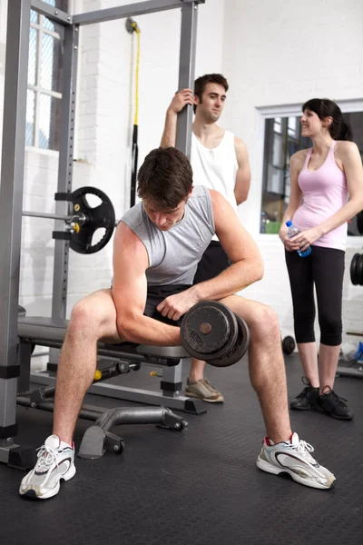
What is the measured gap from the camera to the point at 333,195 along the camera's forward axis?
9.07 ft

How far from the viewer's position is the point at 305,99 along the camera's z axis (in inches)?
181

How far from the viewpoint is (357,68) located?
4398 millimetres

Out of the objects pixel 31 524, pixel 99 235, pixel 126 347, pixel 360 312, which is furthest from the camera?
pixel 360 312

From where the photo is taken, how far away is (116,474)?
73.2 inches

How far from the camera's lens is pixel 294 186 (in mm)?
2943

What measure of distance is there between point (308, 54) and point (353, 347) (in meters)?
2.19

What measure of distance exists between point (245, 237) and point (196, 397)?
1.18m

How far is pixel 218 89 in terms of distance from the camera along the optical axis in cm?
281

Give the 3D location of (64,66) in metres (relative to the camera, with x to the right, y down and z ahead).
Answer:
(-0.59, -1.05, 3.11)

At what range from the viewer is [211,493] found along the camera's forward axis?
174cm

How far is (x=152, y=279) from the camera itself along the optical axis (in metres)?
2.01

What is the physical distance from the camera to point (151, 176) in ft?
5.64

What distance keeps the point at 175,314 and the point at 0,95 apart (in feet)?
5.86

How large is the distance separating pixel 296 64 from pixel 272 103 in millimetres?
324

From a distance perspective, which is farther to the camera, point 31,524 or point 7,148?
point 7,148

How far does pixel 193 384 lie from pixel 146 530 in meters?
1.44

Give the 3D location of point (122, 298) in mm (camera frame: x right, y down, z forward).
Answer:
(-176, 77, 1812)

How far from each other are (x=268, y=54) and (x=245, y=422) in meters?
3.22

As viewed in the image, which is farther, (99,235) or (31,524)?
(99,235)

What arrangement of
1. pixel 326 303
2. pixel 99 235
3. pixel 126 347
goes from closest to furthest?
pixel 126 347 → pixel 326 303 → pixel 99 235

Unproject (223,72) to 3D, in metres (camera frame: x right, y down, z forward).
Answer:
(0.34, -1.62, 4.96)
